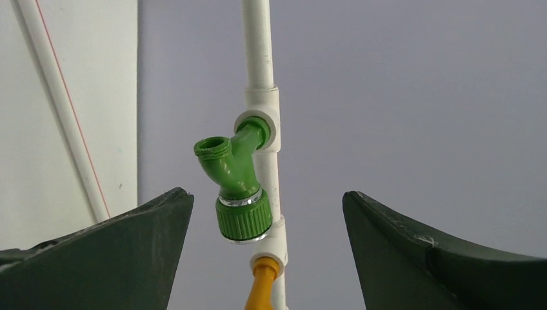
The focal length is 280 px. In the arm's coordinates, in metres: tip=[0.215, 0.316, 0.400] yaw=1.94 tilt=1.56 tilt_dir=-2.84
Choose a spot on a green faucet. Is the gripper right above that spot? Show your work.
Green faucet: at (234, 186)
Where the gripper would land: left of the picture
Gap right in the picture ≈ 0.015 m
Gap up in the picture ≈ 0.010 m
Picture right, in the arm's axes = (cos(yaw), sin(yaw)) = (cos(1.94), sin(1.94)) = (-0.361, 0.933)
Picture up, in the arm's axes = (-sin(yaw), cos(yaw)) = (-0.933, -0.361)
Move = gap right × picture right + gap up × picture up = 0.015 × (-0.361, 0.933) + 0.010 × (-0.933, -0.361) = (-0.015, 0.010) m
Goal = tip + move = (0.215, 0.316) + (-0.015, 0.010) = (0.200, 0.326) m
Distance to move = √((-0.015)² + 0.010²) = 0.018 m
Lined up (within 0.02 m)? 0.018 < 0.02, so yes
